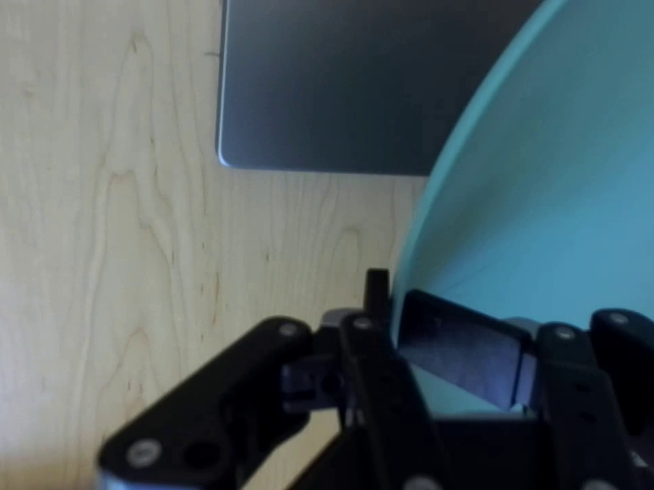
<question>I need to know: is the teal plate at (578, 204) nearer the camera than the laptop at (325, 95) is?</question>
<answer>yep</answer>
